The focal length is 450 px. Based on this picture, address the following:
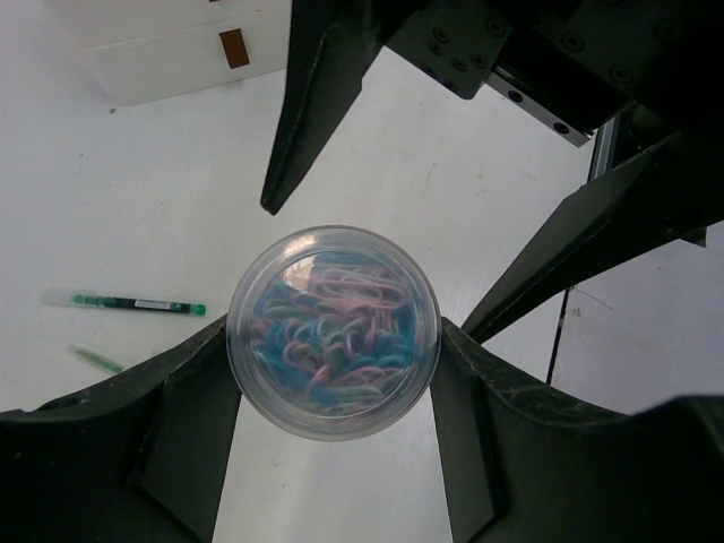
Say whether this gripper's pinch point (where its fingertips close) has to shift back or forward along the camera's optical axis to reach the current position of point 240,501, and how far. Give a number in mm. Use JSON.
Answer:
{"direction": "forward", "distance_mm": 203}

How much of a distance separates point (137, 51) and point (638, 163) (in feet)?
1.385

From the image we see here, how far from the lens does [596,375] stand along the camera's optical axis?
0.398 metres

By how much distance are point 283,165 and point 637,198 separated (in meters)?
0.102

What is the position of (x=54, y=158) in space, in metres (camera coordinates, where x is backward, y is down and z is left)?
(-0.427, -0.114, 0.290)

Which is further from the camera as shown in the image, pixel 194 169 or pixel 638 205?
pixel 194 169

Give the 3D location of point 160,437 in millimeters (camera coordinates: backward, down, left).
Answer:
(-83, 30, 36)

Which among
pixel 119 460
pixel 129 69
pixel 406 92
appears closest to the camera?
pixel 119 460

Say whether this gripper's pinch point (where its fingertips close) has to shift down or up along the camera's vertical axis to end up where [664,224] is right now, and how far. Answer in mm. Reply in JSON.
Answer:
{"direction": "up", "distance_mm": 29}

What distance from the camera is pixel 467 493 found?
0.097 meters

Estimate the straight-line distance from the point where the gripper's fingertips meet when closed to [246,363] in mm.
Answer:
36

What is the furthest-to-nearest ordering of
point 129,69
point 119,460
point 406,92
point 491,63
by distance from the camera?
point 406,92, point 129,69, point 491,63, point 119,460

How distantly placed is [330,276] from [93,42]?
0.380 metres

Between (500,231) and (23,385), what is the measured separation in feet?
1.461

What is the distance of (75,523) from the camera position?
0.208 feet

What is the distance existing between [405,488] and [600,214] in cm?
31.2

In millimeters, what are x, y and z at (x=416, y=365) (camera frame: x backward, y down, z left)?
(-127, 26, -18)

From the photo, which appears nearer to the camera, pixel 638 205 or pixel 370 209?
pixel 638 205

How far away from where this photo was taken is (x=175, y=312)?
1.281 feet

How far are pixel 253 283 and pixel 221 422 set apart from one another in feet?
0.128

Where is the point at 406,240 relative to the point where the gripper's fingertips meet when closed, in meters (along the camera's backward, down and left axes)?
(-0.275, -0.050, -0.056)

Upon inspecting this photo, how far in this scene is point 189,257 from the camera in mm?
407

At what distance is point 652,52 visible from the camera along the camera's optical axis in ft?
0.336

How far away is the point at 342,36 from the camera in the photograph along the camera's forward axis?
0.404ft

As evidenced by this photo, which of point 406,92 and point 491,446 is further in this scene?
point 406,92

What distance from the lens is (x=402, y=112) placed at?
1.525 ft

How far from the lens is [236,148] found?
0.442 m
